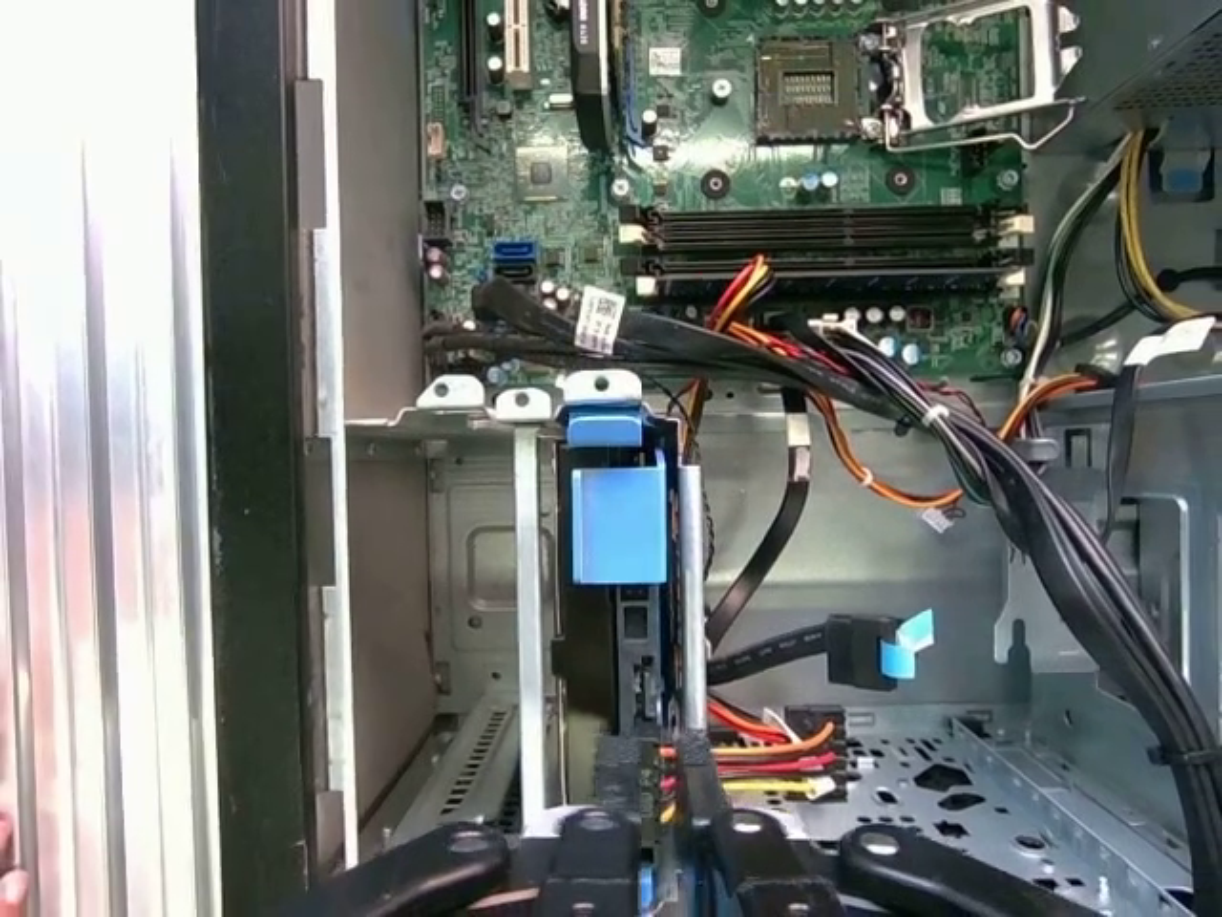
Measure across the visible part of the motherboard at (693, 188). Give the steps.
Actual size ~ 24.3 cm
Opposite edges: (424, 188), (1024, 188)
Apparent size = 1024 - 424 = 600 px
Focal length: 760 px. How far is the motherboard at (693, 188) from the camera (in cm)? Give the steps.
Distance from the camera = focal length * actual size / apparent size = 760 * 24.3 / 600 = 30.8 cm
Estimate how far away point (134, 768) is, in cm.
33.7
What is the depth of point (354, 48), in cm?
24.1
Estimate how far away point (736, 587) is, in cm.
28.8
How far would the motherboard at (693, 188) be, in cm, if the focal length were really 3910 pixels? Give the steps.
Distance from the camera = focal length * actual size / apparent size = 3910 * 24.3 / 600 = 158.4 cm
